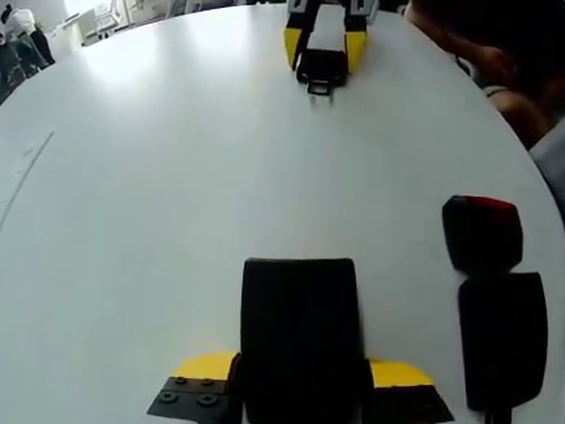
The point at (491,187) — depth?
roughly 18.1 cm

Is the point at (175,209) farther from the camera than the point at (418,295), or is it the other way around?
the point at (175,209)

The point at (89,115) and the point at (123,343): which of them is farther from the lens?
the point at (89,115)

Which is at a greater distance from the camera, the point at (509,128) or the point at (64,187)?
the point at (509,128)

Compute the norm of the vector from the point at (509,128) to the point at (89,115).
roughly 49.9 cm

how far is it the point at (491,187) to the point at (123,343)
roughly 28.4 cm

